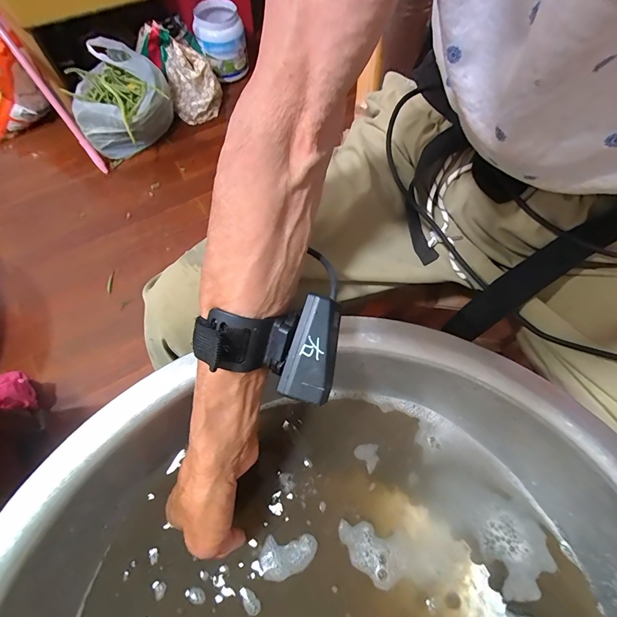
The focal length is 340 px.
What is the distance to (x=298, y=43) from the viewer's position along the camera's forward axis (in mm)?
160

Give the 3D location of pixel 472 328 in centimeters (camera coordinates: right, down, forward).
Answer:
(16.5, 2.0, 33.9)

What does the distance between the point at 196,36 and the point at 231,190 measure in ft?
3.381

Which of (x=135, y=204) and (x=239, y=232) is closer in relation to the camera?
(x=239, y=232)

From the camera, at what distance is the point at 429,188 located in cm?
34.7

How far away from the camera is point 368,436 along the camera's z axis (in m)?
0.306

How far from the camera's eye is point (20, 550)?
208 mm

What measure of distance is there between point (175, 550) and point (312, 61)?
346 millimetres

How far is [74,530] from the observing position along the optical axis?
234 millimetres

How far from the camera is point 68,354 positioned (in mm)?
672

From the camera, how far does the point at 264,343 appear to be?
0.217 meters

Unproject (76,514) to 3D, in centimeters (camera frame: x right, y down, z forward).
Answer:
(-16.0, 14.2, 23.1)

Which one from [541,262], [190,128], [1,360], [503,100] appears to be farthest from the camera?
[190,128]

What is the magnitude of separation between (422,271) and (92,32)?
1072 millimetres

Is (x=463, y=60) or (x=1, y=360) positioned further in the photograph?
(x=1, y=360)

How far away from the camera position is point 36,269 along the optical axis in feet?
2.419

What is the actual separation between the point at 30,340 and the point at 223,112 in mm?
789

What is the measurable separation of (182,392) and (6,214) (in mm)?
888

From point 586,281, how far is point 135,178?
95.4 centimetres

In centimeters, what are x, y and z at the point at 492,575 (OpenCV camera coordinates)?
(14.5, 21.1, 26.6)

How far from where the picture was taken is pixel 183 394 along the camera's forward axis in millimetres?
256

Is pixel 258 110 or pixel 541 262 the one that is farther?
pixel 541 262

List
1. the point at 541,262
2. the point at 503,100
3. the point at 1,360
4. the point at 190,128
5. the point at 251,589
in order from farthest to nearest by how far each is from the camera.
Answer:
1. the point at 190,128
2. the point at 1,360
3. the point at 541,262
4. the point at 251,589
5. the point at 503,100
